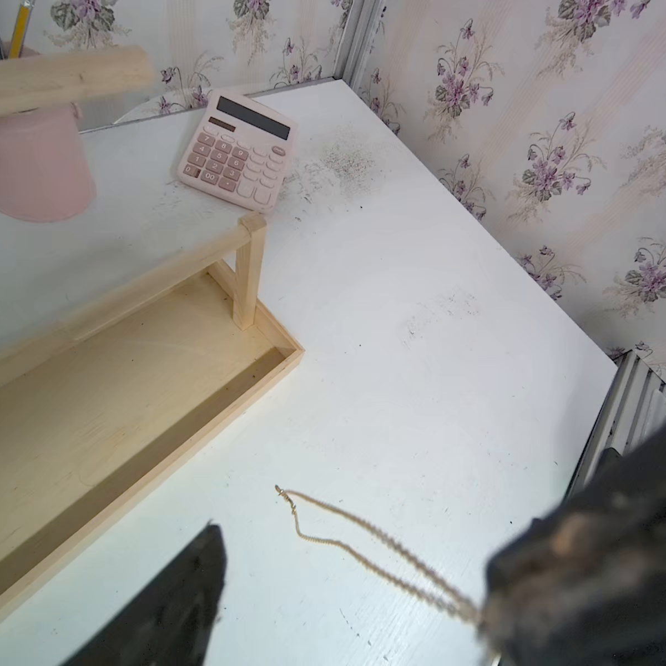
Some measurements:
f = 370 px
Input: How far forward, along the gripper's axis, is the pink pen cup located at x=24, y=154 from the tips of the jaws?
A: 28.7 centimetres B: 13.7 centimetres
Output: A
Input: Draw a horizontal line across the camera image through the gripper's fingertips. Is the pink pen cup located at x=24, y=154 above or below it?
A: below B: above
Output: B
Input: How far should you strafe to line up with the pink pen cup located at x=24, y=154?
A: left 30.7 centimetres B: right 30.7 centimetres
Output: A
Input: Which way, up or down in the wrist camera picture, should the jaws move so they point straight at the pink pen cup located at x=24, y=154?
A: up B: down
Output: A
